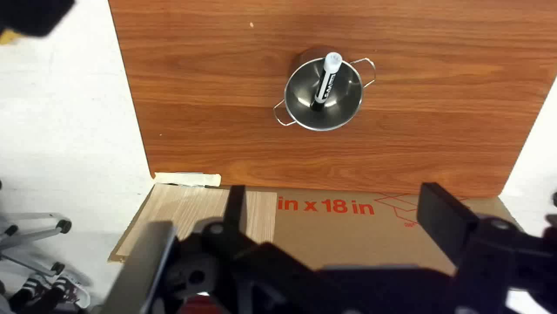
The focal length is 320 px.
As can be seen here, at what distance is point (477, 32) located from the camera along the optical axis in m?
0.406

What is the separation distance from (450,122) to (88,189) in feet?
4.896

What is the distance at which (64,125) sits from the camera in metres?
1.261

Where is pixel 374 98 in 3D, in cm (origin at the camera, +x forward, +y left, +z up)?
(46.4, -13.8, 8.6)

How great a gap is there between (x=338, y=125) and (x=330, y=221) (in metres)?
0.168

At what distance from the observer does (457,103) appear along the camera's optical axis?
459mm

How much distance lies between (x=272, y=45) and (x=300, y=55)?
40mm

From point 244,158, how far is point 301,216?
0.446ft

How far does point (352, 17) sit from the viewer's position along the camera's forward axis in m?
0.407

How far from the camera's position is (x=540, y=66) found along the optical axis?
0.423 meters

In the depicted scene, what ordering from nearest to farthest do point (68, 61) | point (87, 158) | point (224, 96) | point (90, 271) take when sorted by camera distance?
point (224, 96), point (68, 61), point (87, 158), point (90, 271)

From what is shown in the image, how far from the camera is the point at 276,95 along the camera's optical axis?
473mm

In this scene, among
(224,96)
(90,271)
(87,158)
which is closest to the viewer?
(224,96)

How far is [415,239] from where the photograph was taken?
1.577 ft

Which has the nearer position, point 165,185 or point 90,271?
point 165,185

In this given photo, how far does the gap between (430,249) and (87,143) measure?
1.313 m

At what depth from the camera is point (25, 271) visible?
1708mm

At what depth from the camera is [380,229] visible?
49.4 centimetres

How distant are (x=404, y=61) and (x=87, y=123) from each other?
1219 mm

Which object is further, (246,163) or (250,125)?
(246,163)

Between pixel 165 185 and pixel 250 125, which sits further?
pixel 165 185

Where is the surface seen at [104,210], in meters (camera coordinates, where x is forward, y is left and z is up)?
(1.524, 0.832, -0.255)

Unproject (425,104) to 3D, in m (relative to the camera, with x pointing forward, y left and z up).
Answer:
(0.464, -0.213, 0.077)
